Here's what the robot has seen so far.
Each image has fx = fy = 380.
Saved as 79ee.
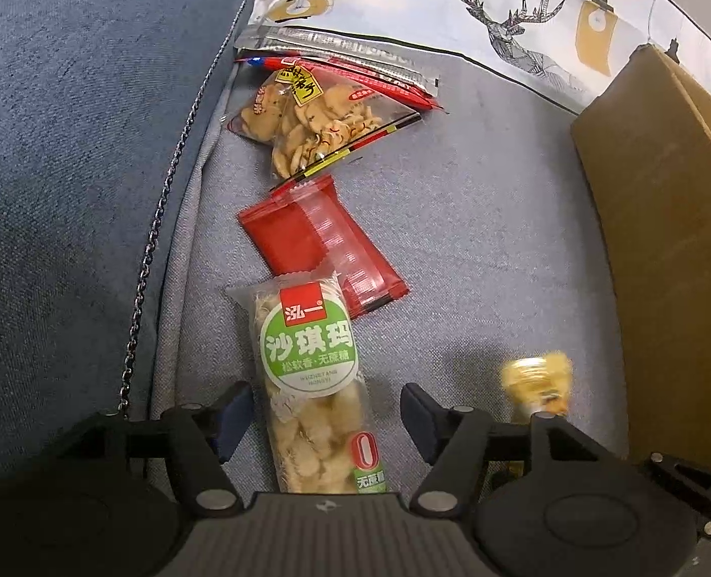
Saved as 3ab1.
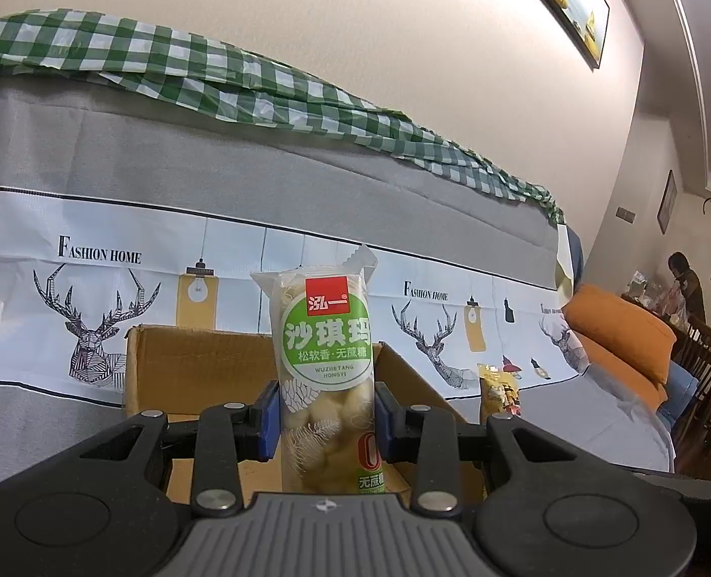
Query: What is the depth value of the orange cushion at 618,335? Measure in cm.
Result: 106.8
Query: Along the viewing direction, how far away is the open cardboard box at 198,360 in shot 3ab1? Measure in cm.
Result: 32.5
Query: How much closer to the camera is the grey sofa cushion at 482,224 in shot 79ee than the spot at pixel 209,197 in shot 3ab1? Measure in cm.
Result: 29.1
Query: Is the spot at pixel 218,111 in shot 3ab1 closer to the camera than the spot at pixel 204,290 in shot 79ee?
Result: no
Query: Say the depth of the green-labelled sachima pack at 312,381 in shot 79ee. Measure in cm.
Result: 14.3
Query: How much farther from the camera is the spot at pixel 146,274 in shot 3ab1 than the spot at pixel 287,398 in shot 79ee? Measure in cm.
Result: 34.3
